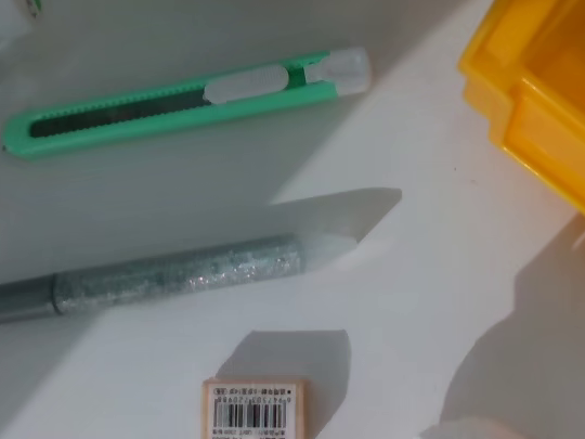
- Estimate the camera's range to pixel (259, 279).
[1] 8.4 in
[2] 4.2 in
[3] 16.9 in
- 1
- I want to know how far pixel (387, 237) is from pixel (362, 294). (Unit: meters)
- 0.020 m
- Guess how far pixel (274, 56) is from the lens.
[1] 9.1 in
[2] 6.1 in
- 1
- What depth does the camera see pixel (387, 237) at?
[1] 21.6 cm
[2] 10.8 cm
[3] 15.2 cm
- 1
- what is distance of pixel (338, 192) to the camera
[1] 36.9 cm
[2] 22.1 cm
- 2
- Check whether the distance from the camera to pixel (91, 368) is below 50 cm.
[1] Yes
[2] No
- 1
